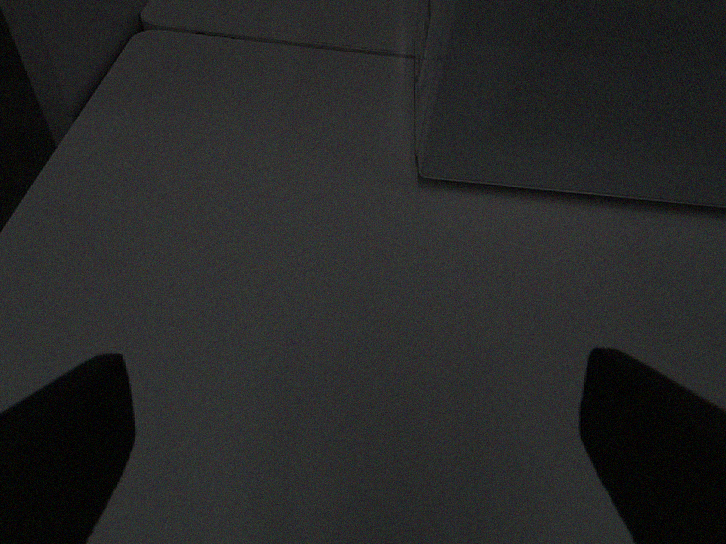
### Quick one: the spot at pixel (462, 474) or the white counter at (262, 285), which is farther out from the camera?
The white counter at (262, 285).

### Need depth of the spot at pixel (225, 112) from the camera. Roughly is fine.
23 inches.

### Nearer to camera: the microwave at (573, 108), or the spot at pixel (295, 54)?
The microwave at (573, 108).

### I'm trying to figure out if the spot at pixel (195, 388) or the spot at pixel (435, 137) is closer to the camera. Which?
The spot at pixel (195, 388).

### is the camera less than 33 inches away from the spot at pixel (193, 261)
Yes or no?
Yes.

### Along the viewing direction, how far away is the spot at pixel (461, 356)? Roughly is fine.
16 inches.

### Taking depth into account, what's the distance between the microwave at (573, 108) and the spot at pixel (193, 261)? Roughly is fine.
13 inches.

